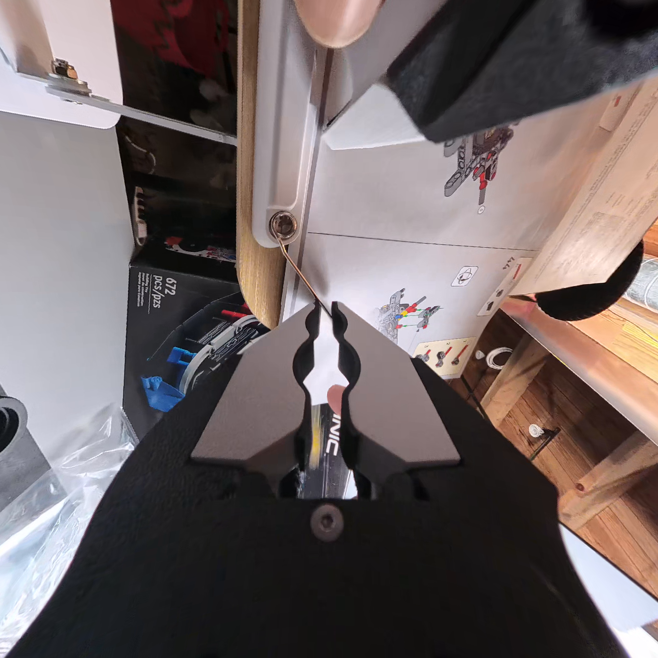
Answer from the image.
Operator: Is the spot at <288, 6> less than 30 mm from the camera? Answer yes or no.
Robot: no
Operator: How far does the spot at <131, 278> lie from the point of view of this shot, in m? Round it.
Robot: about 0.27 m
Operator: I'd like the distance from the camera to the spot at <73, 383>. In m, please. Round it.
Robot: about 0.23 m
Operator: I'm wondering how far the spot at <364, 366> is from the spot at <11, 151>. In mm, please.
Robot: about 231 mm
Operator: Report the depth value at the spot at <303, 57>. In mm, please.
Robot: about 80 mm
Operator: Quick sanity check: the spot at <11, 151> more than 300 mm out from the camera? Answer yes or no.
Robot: no
